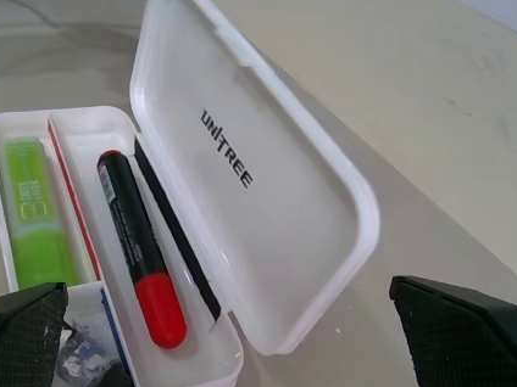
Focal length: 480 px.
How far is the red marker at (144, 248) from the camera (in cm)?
24.0
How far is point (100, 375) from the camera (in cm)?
20.4
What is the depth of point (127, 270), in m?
0.253
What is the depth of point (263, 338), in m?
0.216
